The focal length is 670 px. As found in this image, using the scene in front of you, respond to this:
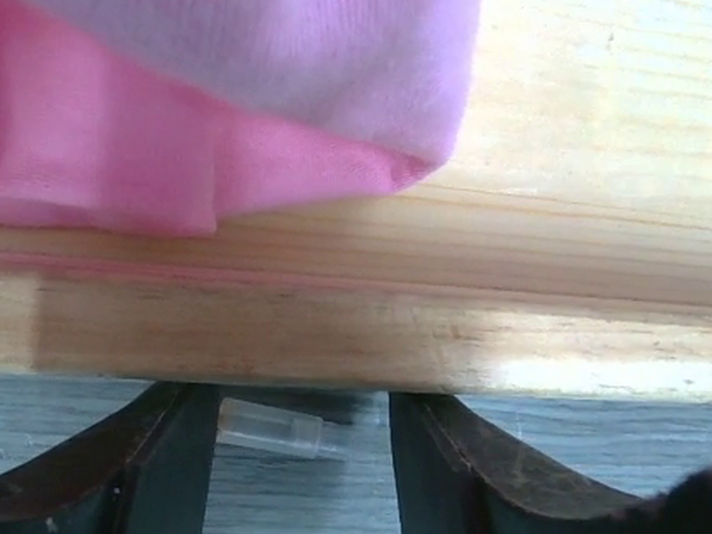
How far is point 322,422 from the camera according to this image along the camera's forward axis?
153 mm

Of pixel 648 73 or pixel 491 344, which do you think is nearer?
pixel 491 344

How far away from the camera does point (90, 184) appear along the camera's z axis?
0.124 m

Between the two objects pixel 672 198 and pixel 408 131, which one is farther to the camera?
pixel 672 198

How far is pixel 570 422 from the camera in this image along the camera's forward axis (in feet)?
0.556

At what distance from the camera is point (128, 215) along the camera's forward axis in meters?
0.127

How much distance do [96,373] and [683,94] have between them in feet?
0.491

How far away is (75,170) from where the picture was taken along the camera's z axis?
4.82 inches

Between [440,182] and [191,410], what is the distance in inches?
3.07

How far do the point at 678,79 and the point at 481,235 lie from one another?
0.063m

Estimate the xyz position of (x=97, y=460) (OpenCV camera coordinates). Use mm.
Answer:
(-34, 25, 84)

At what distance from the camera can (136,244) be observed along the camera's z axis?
13.4cm

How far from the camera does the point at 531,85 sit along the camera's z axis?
15.9 cm

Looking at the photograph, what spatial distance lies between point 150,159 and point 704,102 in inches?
5.26

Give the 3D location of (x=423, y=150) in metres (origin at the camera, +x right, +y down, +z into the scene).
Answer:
(0.014, -0.024, 0.140)

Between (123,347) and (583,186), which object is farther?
(583,186)

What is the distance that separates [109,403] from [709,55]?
16.4cm

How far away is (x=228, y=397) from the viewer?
0.146 meters

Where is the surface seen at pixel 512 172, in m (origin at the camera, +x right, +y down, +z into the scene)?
(0.036, -0.022, 0.159)

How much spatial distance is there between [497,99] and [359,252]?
4.8 cm

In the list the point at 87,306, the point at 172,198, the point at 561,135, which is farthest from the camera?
the point at 561,135

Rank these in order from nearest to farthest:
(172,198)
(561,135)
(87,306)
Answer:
(87,306)
(172,198)
(561,135)

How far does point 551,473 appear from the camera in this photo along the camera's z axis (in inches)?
3.33
